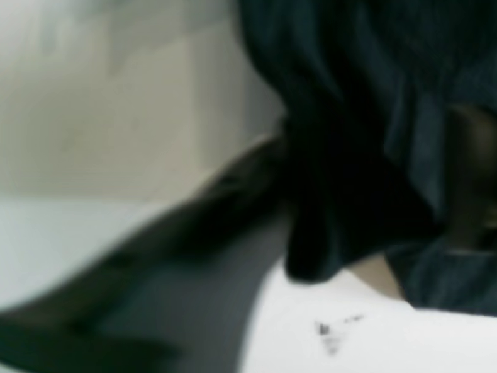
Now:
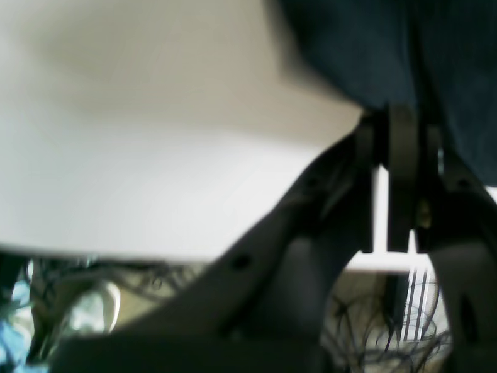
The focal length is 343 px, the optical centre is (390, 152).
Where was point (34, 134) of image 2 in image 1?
out of view
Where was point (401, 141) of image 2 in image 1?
moved
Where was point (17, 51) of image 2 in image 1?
out of view
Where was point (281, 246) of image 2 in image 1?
on the gripper
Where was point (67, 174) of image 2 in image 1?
out of view
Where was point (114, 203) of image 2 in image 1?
out of view
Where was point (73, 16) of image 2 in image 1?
out of view
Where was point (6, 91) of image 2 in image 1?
out of view
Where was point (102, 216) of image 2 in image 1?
out of view
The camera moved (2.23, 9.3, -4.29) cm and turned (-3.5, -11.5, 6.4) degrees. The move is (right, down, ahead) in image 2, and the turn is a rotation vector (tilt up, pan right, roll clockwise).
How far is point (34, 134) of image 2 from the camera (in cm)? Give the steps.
Match in image 1: out of view, so can't triangulate
Depth by eye ≈ 14.3 cm
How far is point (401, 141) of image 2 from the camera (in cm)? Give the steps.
Match in image 1: it moved, so can't triangulate
Depth by eye ≈ 9.6 cm
